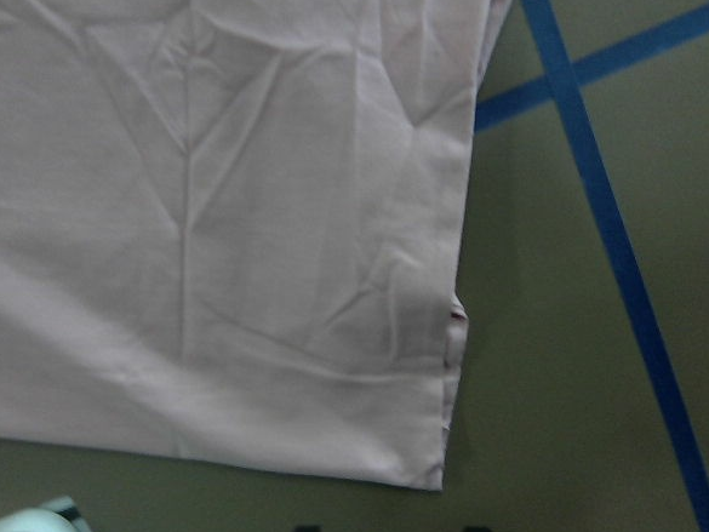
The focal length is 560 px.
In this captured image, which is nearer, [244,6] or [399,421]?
[244,6]

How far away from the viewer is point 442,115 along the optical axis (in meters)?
0.216

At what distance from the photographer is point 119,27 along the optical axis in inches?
8.28

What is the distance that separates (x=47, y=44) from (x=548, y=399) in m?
0.246

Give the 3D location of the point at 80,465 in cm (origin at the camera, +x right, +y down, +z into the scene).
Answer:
(-12.1, 8.9, 24.8)

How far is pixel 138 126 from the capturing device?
21.7 cm

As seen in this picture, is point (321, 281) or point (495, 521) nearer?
point (321, 281)

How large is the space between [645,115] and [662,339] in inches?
3.57

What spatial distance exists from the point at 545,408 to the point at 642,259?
0.073 metres

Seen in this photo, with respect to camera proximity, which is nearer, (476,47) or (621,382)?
(476,47)

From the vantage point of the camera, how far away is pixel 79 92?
0.216 m

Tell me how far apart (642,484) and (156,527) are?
214 mm

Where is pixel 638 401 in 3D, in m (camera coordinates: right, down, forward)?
(0.118, 0.057, 0.237)

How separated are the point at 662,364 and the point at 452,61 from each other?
150mm

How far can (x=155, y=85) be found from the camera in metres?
0.213

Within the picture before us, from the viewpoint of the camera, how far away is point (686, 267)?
22.7 centimetres

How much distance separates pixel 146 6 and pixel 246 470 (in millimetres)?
194

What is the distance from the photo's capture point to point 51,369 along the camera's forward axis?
9.28 inches

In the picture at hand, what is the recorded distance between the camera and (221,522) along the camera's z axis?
251mm

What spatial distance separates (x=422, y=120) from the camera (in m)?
0.216

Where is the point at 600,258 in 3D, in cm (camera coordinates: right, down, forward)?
(9.9, -0.3, 22.7)
